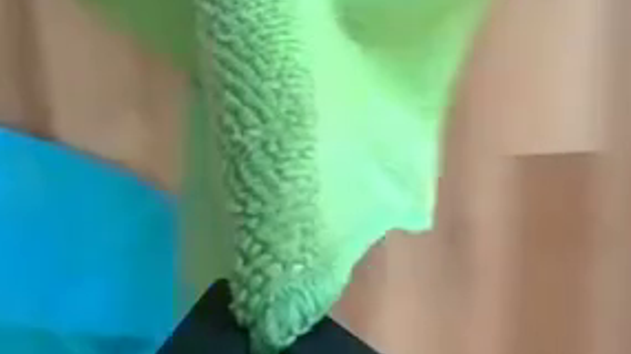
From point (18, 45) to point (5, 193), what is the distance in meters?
0.064

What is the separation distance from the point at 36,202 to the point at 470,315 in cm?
19.3

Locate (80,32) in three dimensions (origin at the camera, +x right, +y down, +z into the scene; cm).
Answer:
(-9.6, -5.9, 28.1)

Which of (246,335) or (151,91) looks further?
(151,91)

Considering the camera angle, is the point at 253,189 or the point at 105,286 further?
the point at 105,286

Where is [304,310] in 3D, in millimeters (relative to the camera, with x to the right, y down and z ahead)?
(-2, 17, 91)

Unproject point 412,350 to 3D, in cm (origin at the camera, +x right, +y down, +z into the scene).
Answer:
(4.1, 7.7, 32.8)

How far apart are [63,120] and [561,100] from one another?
200mm

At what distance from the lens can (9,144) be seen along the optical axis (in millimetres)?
287

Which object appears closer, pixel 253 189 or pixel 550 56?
pixel 253 189

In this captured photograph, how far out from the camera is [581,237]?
318 millimetres

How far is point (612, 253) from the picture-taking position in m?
0.321

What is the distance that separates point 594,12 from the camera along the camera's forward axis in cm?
29.4

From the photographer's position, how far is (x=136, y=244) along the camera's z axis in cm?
29.1

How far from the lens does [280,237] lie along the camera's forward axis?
99 millimetres

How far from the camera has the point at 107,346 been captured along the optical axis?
0.302 m

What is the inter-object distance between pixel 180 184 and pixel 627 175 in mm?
179

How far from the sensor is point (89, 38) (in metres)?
0.282

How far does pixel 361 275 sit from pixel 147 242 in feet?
0.308

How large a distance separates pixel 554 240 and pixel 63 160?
0.207m

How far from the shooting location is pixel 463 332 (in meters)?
0.327
